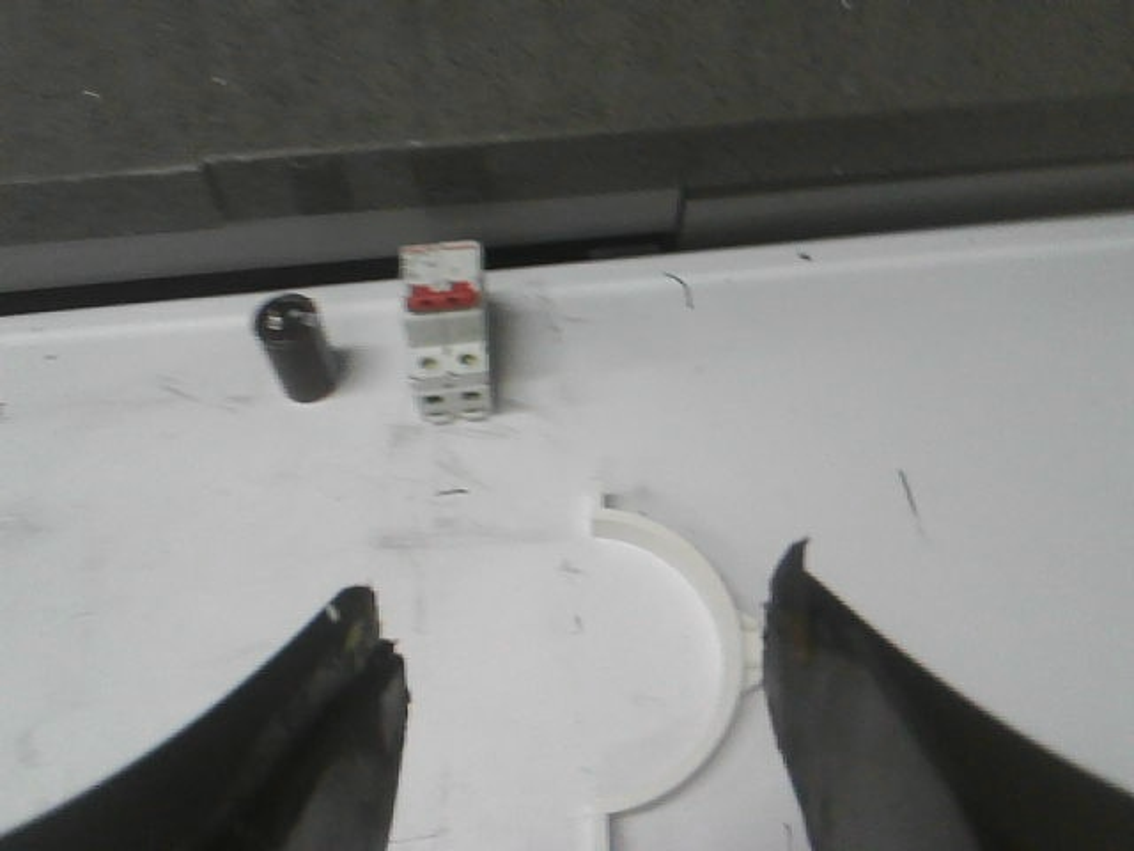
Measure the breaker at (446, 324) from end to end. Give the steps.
Actual size ~ 8.4 cm
Endpoints: (440, 243), (453, 418)
Size in the image = sqrt((453 - 440)**2 + (418 - 243)**2) = 175 px
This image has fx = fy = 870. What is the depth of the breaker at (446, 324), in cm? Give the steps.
Depth = focal length * actual size / size in the image = 870 * 8.4 / 175 = 41.8 cm
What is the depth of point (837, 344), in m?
0.450
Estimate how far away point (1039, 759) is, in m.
0.071
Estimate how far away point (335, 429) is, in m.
0.429
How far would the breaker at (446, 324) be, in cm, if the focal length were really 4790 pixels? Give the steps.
Depth = focal length * actual size / size in the image = 4790 * 8.4 / 175 = 229.9 cm
